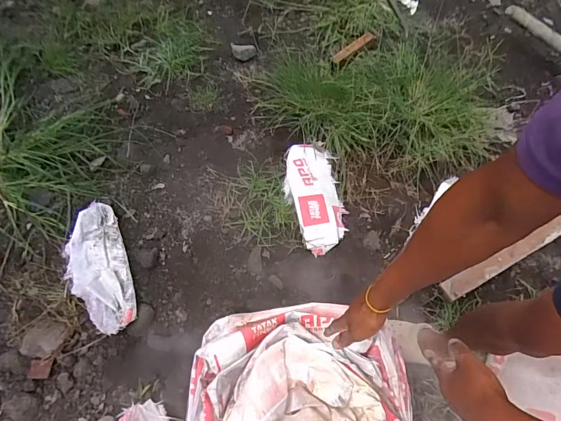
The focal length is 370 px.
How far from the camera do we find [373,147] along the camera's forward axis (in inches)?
50.01

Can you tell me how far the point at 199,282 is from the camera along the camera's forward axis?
1.09 metres

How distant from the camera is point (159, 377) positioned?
97.7cm

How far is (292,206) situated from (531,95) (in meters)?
1.07

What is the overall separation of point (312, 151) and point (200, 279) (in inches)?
22.28

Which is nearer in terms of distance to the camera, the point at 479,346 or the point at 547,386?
the point at 479,346

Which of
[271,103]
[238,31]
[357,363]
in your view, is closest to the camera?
[357,363]

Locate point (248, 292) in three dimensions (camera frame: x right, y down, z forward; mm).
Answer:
(-97, 246, 1098)

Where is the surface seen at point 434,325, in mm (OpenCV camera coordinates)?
(449, 337, 1072)

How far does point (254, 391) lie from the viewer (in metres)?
0.71

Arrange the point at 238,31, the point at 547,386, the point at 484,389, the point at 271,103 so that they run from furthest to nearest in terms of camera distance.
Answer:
1. the point at 238,31
2. the point at 271,103
3. the point at 547,386
4. the point at 484,389

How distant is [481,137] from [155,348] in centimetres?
124.1

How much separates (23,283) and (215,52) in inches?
41.69

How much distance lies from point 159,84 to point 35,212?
622 millimetres

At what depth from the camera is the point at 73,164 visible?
1.15 m

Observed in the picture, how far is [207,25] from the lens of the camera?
5.183 feet

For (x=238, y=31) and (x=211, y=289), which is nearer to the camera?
(x=211, y=289)

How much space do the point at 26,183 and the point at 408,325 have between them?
123.2 centimetres

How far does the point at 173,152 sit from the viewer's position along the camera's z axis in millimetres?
1270

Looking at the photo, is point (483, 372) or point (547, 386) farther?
point (547, 386)

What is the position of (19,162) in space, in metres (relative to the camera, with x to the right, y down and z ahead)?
(-0.792, -0.146, 1.111)

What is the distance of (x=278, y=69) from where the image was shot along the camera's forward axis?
1411 millimetres

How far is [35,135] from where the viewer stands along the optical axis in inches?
45.44
